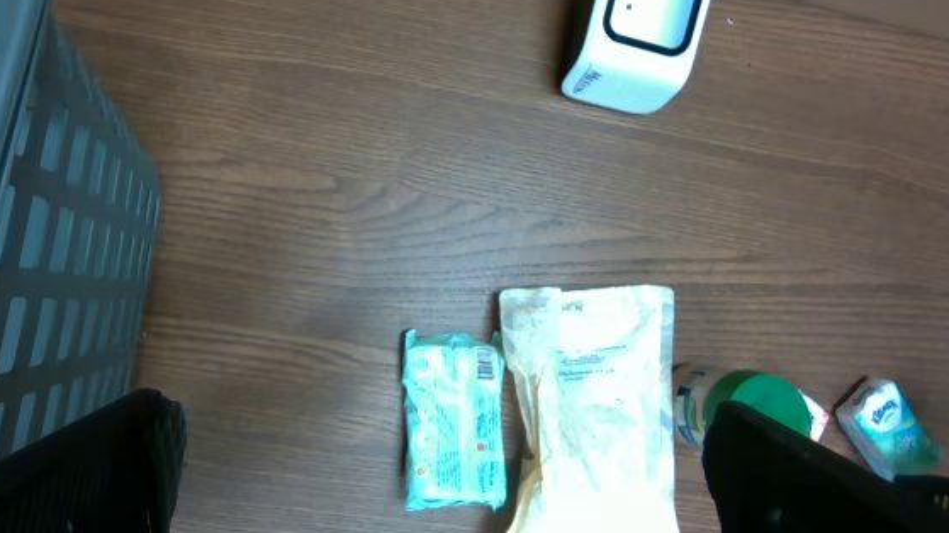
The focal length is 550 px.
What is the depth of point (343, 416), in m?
0.405
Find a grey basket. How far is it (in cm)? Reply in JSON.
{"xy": [28, 179], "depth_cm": 18.5}
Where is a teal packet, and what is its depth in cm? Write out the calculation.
Location: (455, 365)
Opposite edges: (405, 420), (499, 418)
Size in the image = √((499 − 405)² + (420 − 418)²) = 94 px
Physical size ≈ 6.7 cm
Depth = focal length × physical size ÷ size in the image = 550 × 6.7 ÷ 94 = 39.2 cm
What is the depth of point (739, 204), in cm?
48.8
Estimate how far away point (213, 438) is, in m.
0.388
